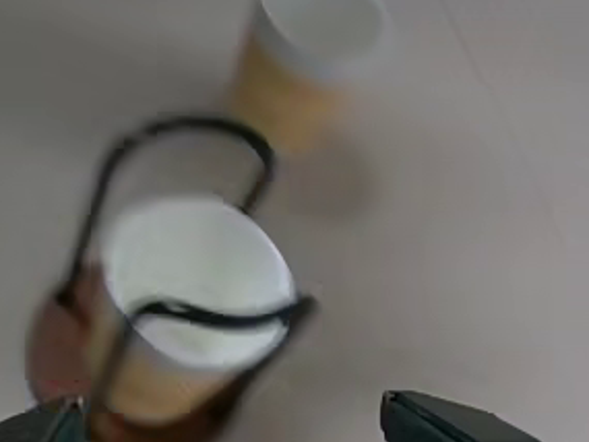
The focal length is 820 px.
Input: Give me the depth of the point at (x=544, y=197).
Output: It's roughly 21.2 inches from the lens.
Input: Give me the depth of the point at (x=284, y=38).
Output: It's roughly 15.9 inches from the lens.
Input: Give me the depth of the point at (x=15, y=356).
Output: It's roughly 13.6 inches from the lens.
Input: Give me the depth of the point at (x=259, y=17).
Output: It's roughly 16.1 inches from the lens.
